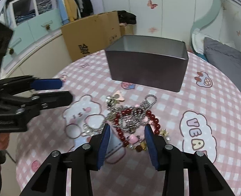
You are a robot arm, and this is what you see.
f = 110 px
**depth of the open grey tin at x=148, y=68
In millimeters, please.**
165 millimeters, roughly.

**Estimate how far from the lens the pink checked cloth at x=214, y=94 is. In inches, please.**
It's about 6.1 inches away.

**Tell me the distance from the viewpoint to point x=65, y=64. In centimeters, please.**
Maybe 93.1 centimeters.

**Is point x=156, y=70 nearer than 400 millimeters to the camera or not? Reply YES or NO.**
YES

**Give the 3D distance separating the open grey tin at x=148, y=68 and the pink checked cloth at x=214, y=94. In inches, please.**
About 5.8 inches, straight-line.

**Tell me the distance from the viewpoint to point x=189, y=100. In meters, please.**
Depth: 0.157 meters.

